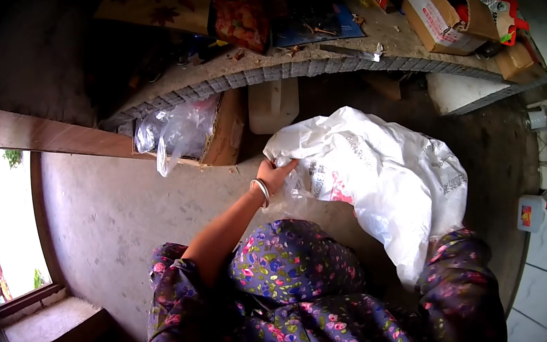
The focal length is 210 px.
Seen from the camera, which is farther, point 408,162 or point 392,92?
point 392,92

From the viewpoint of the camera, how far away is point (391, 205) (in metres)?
0.331

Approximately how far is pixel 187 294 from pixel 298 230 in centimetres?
19.9

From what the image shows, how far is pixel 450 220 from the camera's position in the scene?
252mm

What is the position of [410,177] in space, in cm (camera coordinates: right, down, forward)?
(22.2, 1.0, 29.4)

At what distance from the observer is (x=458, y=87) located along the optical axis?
0.487 metres

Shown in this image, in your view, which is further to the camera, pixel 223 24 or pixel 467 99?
pixel 467 99

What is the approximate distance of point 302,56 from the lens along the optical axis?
0.766 ft

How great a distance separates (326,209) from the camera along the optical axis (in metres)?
0.678

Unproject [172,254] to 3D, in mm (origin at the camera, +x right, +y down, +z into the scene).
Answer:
(-207, 167, 372)

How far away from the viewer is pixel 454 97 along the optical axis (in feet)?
1.708

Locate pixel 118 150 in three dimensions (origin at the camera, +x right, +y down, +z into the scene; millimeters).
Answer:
(-323, -43, 356)

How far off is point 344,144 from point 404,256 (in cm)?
23.5

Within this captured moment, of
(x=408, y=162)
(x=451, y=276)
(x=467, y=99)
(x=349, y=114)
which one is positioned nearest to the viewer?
(x=451, y=276)

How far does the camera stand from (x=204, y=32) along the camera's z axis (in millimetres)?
178

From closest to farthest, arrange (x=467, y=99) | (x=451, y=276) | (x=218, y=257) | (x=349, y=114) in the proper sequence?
1. (x=451, y=276)
2. (x=218, y=257)
3. (x=349, y=114)
4. (x=467, y=99)

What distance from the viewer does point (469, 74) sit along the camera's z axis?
0.812 ft

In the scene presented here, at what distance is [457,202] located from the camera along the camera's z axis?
0.847 ft

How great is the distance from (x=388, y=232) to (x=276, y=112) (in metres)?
0.344

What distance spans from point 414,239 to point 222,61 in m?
0.376

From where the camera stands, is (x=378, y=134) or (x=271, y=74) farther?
(x=378, y=134)

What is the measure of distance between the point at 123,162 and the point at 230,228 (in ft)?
2.203

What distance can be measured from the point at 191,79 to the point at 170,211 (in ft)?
2.049
